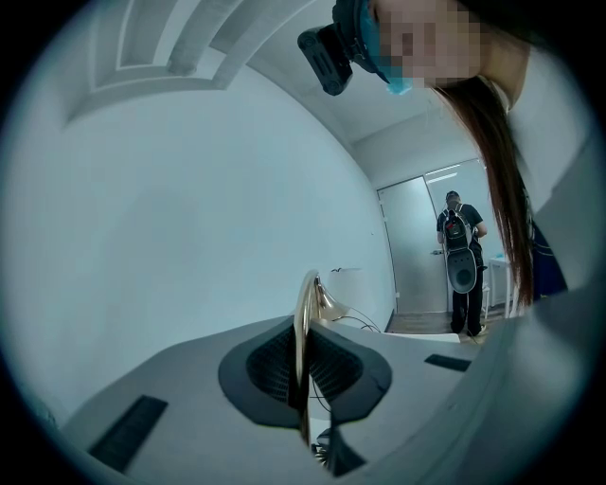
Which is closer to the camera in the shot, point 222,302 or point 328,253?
point 222,302

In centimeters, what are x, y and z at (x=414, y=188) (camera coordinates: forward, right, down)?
(200.8, 191.3, -93.7)

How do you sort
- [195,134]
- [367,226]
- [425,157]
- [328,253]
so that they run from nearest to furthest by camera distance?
[195,134] < [328,253] < [367,226] < [425,157]

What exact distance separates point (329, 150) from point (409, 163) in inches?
72.61

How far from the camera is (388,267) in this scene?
218.6 centimetres

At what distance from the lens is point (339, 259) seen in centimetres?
88.9

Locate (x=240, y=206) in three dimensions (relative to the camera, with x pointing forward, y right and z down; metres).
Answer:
(0.444, -0.211, -0.117)

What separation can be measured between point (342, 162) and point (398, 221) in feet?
5.201

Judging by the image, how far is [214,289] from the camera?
340 mm

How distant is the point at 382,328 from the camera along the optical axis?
58.85 inches

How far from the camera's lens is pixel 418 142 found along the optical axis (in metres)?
1.790

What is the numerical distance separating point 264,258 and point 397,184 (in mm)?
2727

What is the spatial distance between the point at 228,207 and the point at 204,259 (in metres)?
0.174

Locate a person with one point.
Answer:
(480,229)

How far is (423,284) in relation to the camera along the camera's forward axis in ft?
6.293

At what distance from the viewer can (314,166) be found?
2.905ft

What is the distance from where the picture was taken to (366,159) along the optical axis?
7.962 ft

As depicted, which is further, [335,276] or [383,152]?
[383,152]
